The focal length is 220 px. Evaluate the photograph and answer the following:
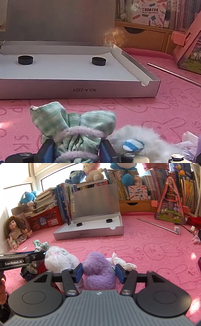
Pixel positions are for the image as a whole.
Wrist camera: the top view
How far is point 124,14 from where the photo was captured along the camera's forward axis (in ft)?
2.22

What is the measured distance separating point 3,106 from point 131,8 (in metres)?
0.49

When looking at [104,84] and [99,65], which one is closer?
[104,84]

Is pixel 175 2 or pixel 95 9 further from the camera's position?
pixel 175 2

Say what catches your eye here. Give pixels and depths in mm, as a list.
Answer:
- silver box (72, 88): 334 mm

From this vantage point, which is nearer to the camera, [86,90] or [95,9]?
[86,90]

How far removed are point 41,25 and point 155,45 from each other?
364 millimetres

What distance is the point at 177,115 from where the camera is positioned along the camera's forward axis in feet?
1.17

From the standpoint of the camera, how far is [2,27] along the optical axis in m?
0.48

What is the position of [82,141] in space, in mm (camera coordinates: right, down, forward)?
(-12, 40, 142)

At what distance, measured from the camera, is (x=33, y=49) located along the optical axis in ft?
1.65

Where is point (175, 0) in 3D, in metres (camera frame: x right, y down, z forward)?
(0.255, -0.272, 0.667)

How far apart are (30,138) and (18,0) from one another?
1.278 feet

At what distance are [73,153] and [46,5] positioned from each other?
0.47 metres

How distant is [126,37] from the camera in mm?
645

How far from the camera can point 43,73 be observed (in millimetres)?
415

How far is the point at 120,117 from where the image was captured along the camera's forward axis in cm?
32.1

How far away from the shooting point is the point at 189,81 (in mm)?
526
